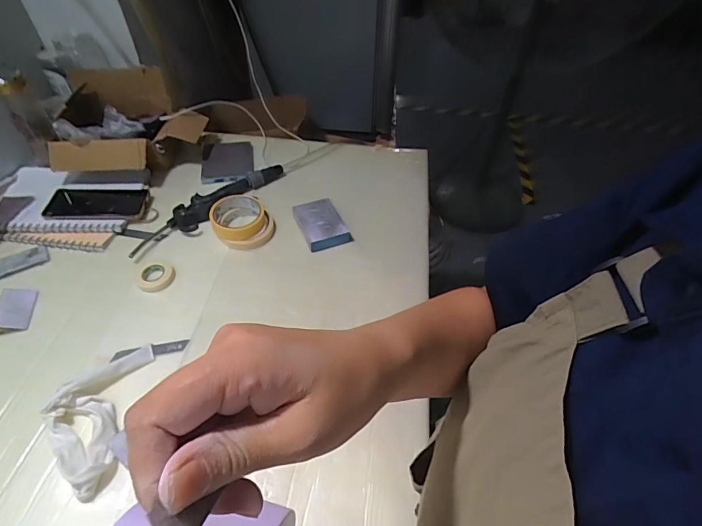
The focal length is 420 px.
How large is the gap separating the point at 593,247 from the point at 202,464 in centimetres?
197.5

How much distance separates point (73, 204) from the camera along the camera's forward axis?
0.738m

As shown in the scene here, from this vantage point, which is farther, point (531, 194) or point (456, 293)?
point (531, 194)

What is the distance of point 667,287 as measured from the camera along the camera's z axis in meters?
0.147

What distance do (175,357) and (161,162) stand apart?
0.422m

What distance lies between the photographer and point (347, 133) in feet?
3.473

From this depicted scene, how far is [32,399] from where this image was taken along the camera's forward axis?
1.700ft

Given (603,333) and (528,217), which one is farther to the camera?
(528,217)

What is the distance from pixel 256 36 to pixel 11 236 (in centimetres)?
61.1

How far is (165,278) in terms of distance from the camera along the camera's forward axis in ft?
2.131

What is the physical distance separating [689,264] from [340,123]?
932mm

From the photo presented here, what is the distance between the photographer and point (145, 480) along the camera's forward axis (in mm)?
136

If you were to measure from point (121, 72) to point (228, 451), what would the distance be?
0.850m

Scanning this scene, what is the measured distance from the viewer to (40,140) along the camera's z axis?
2.597 ft

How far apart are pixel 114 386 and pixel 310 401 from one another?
1.565 ft

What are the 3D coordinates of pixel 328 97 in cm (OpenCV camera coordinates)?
(-4.8, -34.5, 87.1)

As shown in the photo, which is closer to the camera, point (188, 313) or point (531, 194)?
point (188, 313)

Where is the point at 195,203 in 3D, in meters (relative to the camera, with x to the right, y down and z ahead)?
(-0.273, -0.104, 0.736)

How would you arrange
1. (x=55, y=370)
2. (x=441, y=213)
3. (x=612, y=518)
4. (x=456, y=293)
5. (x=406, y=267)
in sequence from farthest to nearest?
(x=441, y=213) > (x=406, y=267) > (x=55, y=370) > (x=456, y=293) > (x=612, y=518)

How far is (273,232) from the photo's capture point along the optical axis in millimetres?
719

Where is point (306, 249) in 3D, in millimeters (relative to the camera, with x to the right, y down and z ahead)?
(-72, -23, 682)

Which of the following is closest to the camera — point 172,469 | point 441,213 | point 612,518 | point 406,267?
point 172,469

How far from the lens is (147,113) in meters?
0.847
